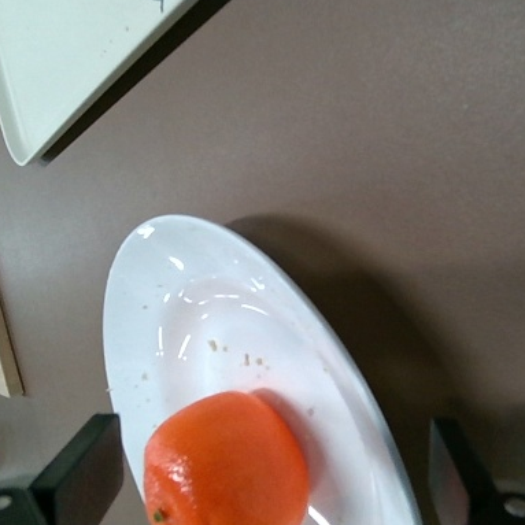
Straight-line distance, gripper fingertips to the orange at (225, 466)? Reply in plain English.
From the fingertips, the distance to the orange at (225, 466) comes to 0.058 meters.

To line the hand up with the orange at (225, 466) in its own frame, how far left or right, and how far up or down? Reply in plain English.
The alignment correction needed for the orange at (225, 466) in the tool frame is 0.024 meters left and 0.035 meters down.

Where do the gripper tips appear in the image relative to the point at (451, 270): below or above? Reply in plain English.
The gripper tips appear below the point at (451, 270) in the image.

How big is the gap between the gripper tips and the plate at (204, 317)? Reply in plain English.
From the fingertips, the distance to the plate at (204, 317) comes to 0.116 meters.

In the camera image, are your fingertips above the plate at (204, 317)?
No.

